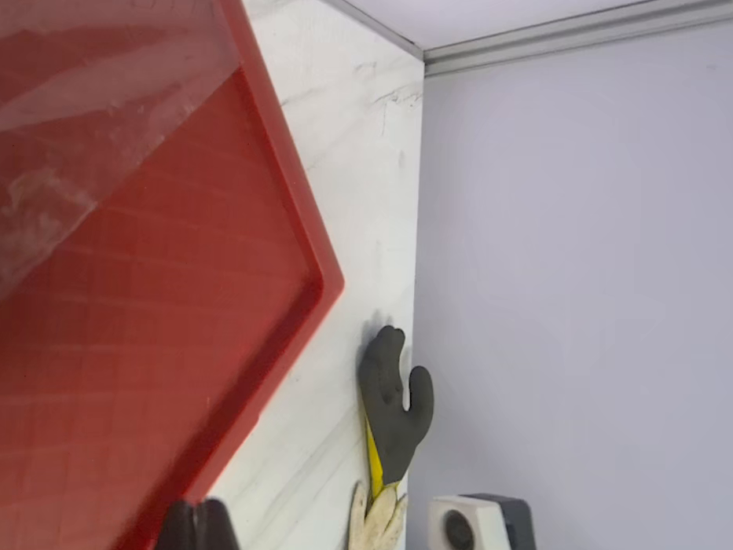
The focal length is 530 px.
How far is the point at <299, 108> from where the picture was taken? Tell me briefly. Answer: The point at <299, 108> sits 51.9 centimetres from the camera.
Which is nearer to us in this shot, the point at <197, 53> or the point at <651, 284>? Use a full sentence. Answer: Of the point at <651, 284> and the point at <197, 53>, the one nearer the lens is the point at <197, 53>.
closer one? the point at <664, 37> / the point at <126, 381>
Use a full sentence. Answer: Between the point at <664, 37> and the point at <126, 381>, the one closer to the camera is the point at <126, 381>.
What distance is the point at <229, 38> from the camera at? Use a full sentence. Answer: The distance from the camera to the point at <229, 38> is 13.5 centimetres.
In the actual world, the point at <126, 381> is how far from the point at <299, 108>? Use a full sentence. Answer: Measured point to point, the point at <126, 381> and the point at <299, 108> are 44.4 centimetres apart.
